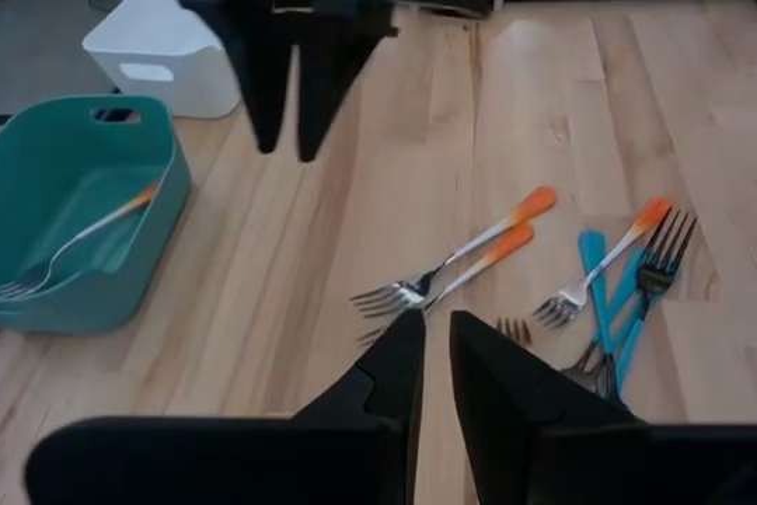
Ignoring the half of the frame that the orange handle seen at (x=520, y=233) is in, which half remains to look at, right or left?
a. left b. right
Answer: a
If the orange handle gets towed away from the middle of the image, which side goes last, right or left?
a. right b. left
Answer: b
